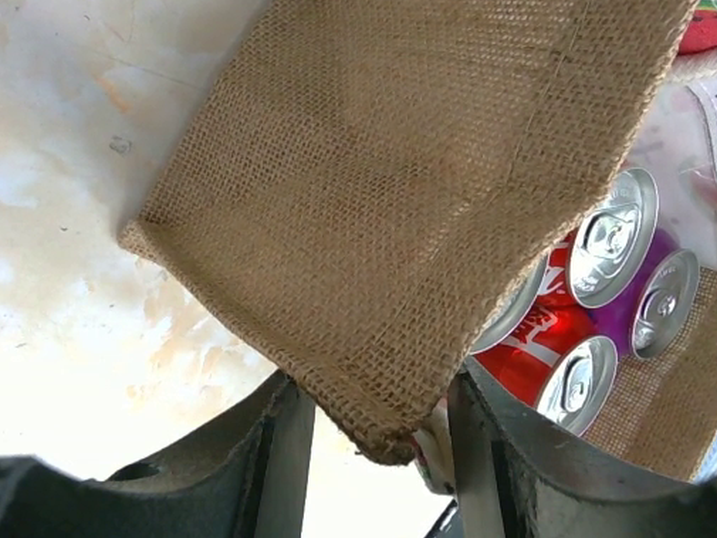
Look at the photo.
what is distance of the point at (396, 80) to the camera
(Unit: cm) ~16.1 cm
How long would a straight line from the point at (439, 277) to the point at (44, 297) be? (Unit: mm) ~155 mm
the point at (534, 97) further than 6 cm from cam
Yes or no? Yes
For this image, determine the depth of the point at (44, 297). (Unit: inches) ~7.9 in
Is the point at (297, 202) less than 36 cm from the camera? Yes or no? Yes
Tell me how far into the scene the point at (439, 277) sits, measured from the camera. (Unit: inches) ~4.7 in
